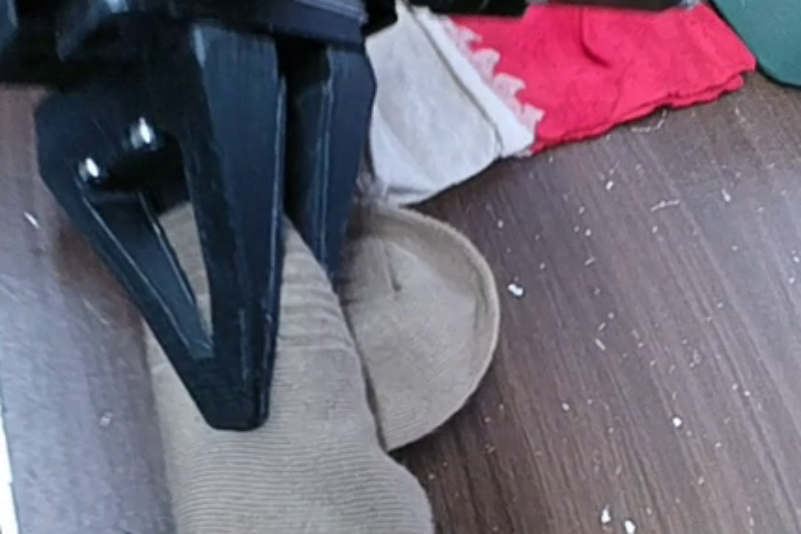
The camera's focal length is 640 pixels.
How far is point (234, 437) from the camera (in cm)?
12.7
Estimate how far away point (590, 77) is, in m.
0.233
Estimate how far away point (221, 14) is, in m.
0.104
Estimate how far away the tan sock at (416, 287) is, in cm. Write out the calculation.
Physical size ≈ 5.9 cm
Endpoints: (394, 207), (453, 414)
Size in pixels = √((453 − 394)² + (414 − 207)²) = 215 px
Distance = focal length × physical size / size in pixels = 640 × 5.9 / 215 = 17.6 cm
